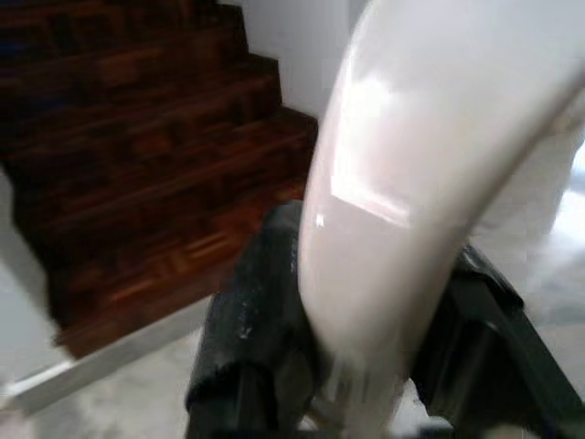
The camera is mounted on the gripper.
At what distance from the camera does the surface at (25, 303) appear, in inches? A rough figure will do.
31in
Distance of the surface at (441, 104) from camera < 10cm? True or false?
true
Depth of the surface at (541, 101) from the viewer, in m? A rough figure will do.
0.06m
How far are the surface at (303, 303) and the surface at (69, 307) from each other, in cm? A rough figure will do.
101cm
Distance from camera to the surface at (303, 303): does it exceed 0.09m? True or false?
false
